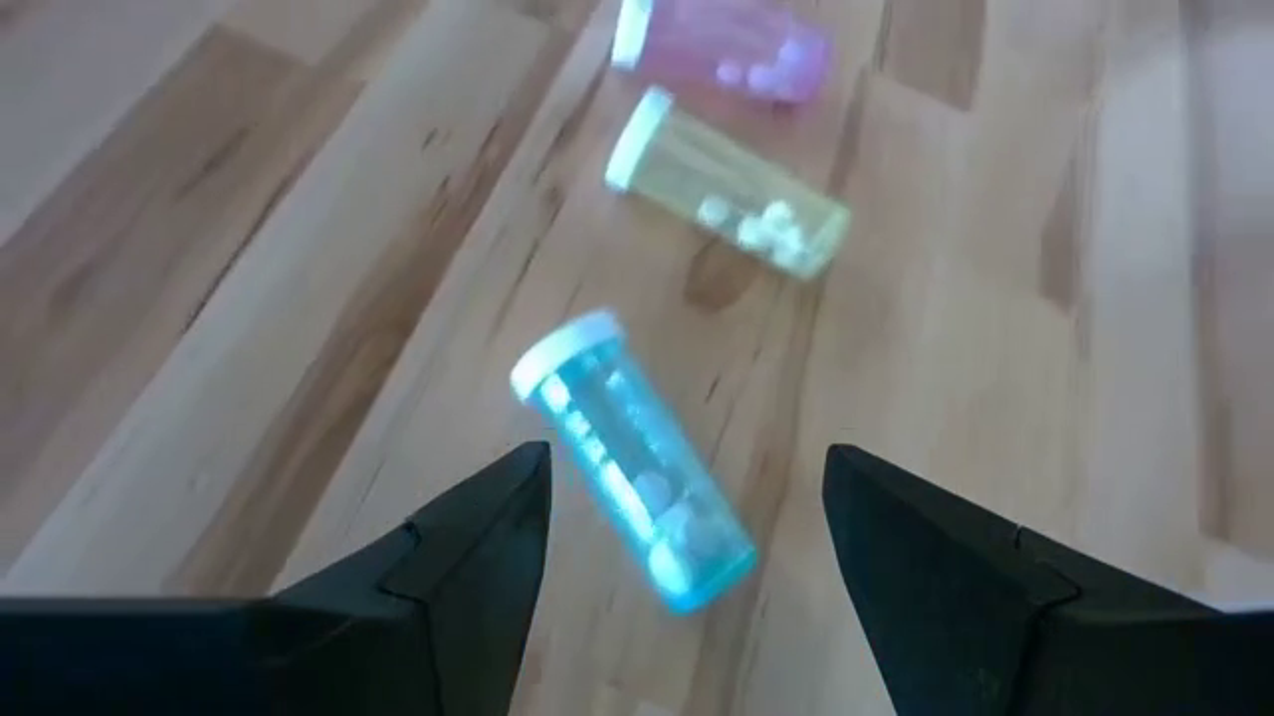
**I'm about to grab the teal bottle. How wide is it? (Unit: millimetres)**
Around 25 mm across.

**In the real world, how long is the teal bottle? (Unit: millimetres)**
About 65 mm.

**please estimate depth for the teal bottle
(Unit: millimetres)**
Depth: 140 mm.

